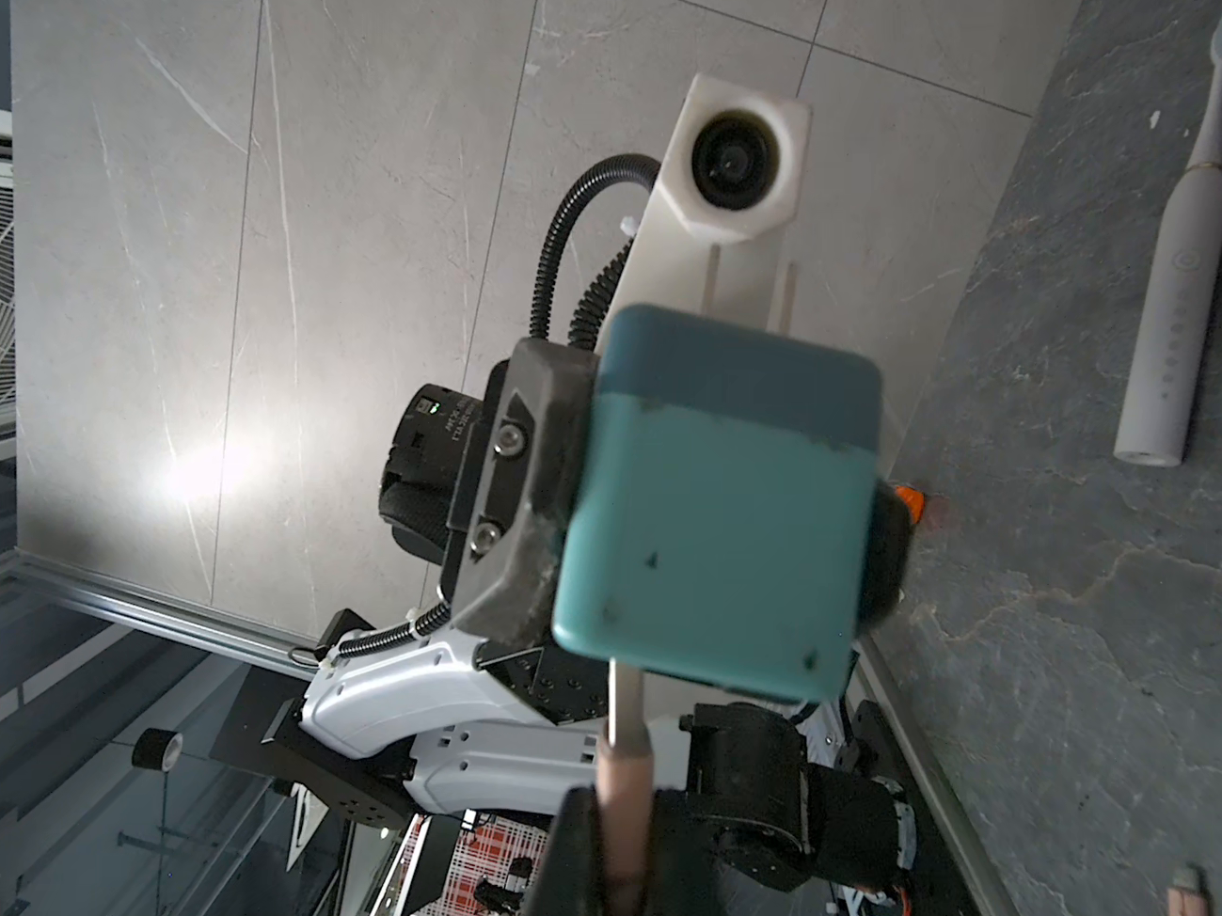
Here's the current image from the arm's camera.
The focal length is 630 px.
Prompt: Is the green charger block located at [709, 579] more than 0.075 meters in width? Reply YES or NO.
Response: NO.

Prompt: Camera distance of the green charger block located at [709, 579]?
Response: I'd estimate 0.080 meters.

